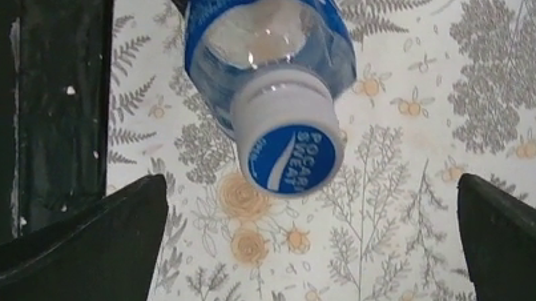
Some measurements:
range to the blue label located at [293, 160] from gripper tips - 1 centimeter
